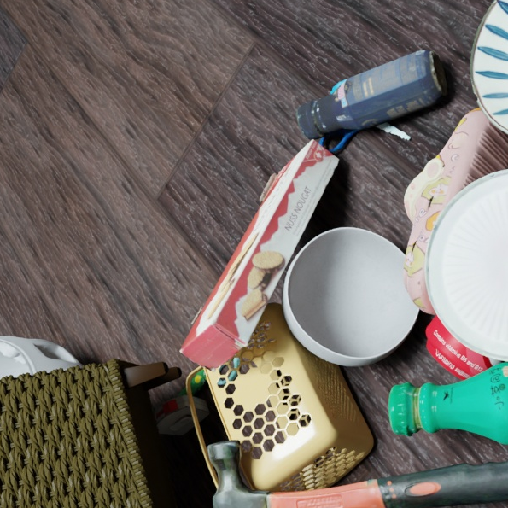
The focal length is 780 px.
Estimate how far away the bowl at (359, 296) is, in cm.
76.9
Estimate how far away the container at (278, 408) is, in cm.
79.8
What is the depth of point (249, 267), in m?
0.762
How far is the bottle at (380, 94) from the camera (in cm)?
81.6
